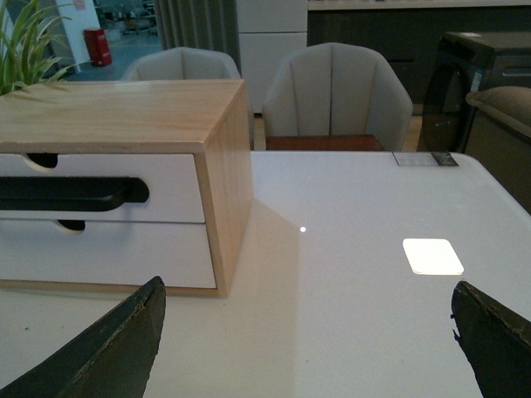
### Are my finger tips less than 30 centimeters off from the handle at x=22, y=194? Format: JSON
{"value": false}

